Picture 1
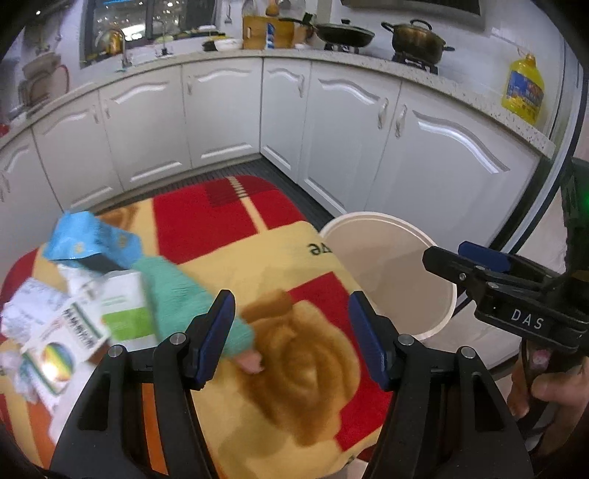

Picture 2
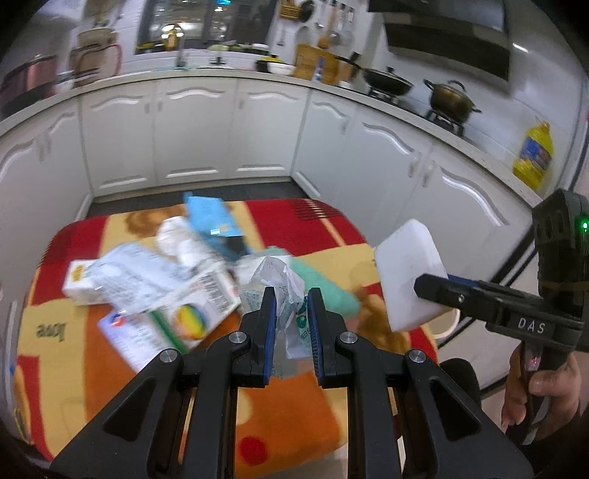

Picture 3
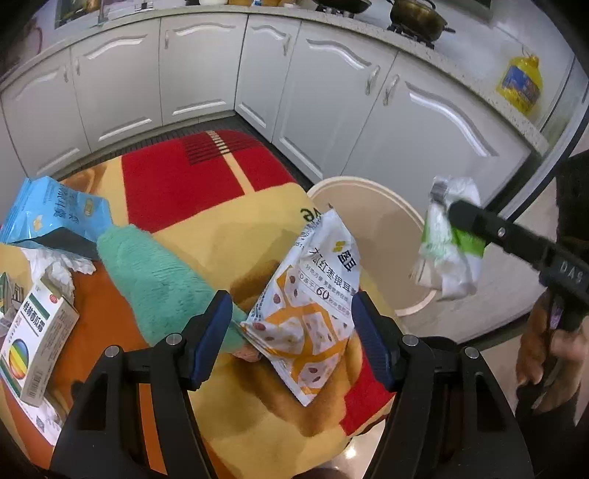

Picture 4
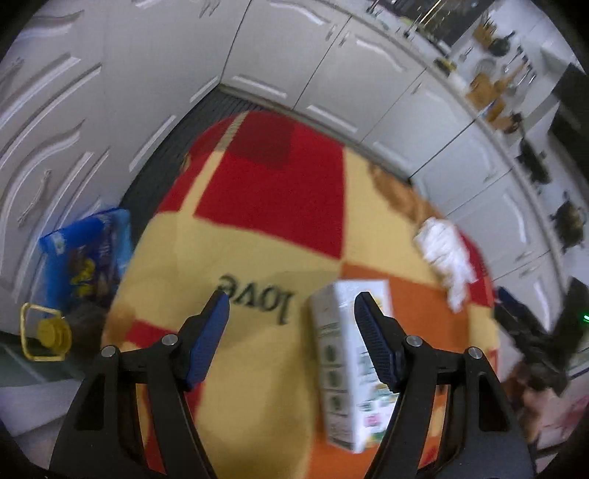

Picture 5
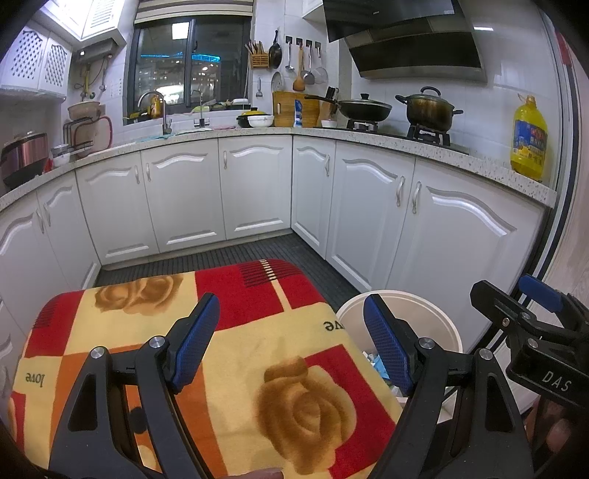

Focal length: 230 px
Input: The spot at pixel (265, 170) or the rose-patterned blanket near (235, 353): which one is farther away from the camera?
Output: The spot at pixel (265, 170).
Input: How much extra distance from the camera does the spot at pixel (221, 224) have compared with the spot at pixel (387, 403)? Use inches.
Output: About 48 inches.
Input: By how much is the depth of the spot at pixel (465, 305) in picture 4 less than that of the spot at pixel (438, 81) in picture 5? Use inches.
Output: 22 inches.
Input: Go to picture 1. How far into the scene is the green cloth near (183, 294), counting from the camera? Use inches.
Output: About 6 inches.
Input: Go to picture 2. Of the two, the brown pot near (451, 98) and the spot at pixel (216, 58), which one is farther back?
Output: The spot at pixel (216, 58).
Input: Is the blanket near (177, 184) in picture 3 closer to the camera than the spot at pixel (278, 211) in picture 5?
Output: Yes.
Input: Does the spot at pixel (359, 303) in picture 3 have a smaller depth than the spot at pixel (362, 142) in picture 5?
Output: Yes.
